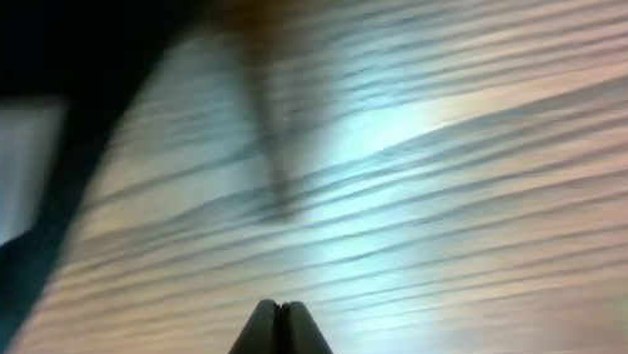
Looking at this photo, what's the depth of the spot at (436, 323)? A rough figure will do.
Roughly 14 centimeters from the viewpoint.
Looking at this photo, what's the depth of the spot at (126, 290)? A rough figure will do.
Roughly 12 centimeters from the viewpoint.
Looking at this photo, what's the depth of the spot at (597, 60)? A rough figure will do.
Roughly 8 centimeters from the viewpoint.
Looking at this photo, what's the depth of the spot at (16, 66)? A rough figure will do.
Roughly 7 centimeters from the viewpoint.
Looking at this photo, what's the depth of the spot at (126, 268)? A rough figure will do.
Roughly 12 centimeters from the viewpoint.
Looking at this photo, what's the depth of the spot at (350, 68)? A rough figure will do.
Roughly 8 centimeters from the viewpoint.
